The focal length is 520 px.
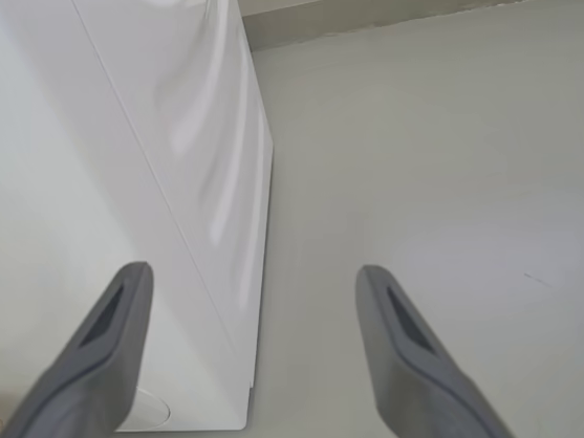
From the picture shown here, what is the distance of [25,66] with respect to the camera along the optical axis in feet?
0.528

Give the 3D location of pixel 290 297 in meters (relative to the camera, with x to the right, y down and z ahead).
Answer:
(-0.002, 0.070, 0.467)

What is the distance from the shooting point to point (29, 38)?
0.160 metres

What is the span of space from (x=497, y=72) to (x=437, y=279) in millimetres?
295

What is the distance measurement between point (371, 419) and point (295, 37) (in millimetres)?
528

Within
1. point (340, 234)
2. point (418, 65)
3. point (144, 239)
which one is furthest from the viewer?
point (418, 65)

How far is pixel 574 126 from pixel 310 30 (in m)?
0.356

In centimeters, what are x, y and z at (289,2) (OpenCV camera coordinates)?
(-0.3, -29.8, 69.9)

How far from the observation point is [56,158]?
0.187 metres

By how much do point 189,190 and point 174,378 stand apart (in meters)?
0.116

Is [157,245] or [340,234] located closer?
[157,245]

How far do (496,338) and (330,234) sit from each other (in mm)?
168

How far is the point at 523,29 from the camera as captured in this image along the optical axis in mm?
657

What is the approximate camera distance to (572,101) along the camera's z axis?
0.561 metres

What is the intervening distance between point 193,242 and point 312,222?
233 mm

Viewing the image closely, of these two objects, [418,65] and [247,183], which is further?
[418,65]

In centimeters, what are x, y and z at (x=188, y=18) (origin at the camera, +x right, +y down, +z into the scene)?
(-6.6, -12.8, 31.6)

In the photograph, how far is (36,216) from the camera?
0.689 feet

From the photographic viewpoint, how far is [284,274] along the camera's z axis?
484mm

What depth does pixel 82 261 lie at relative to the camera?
0.759 feet

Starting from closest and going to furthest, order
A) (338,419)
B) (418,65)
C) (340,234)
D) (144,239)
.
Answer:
(144,239) → (338,419) → (340,234) → (418,65)

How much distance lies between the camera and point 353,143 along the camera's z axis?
22.82 inches

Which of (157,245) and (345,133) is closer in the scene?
(157,245)
